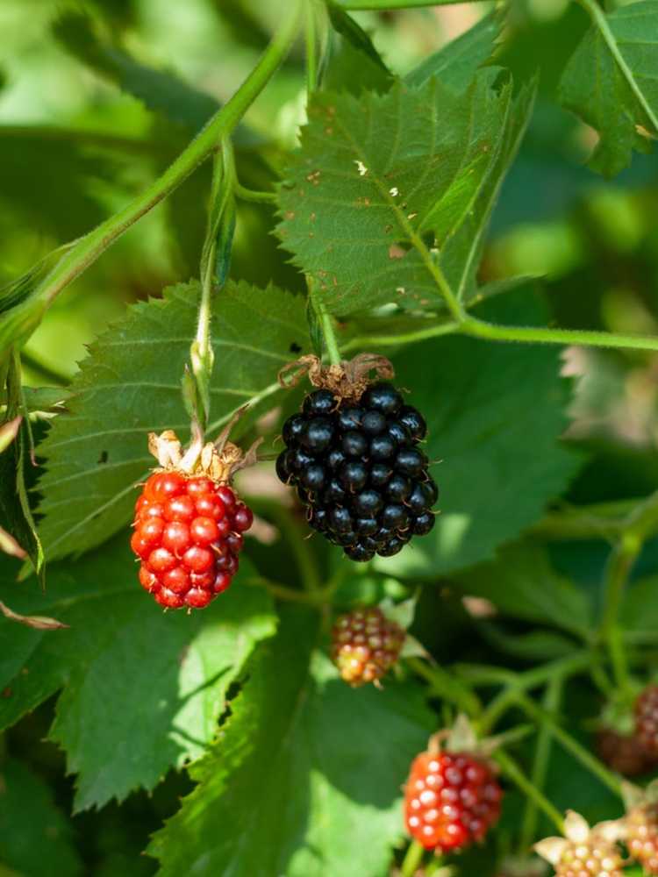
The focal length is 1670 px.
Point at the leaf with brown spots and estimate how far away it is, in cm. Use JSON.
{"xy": [390, 187], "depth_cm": 21.3}
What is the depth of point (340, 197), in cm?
21.4
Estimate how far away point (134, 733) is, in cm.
25.2
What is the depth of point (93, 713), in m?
0.25
